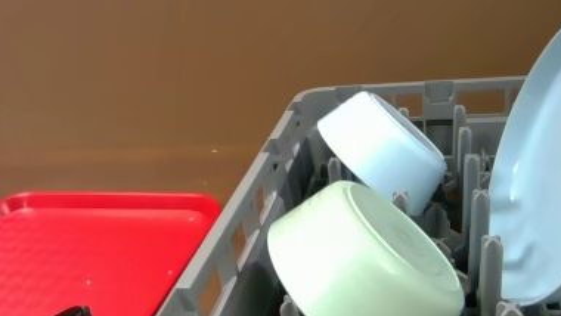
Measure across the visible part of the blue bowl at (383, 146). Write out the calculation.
True size ≈ 10.2 cm
Opposite edges: (340, 105), (430, 195)
Size in the image = √((430 - 340)² + (195 - 105)²) = 127 px
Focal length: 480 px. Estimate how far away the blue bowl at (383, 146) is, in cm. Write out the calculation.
Depth = focal length · true size / size in the image = 480 · 10.2 / 127 = 38.6 cm
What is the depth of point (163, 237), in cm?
47.0
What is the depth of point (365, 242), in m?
0.231
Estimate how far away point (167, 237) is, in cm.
46.9
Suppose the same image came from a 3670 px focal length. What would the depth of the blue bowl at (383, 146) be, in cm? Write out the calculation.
Depth = focal length · true size / size in the image = 3670 · 10.2 / 127 = 294.8 cm
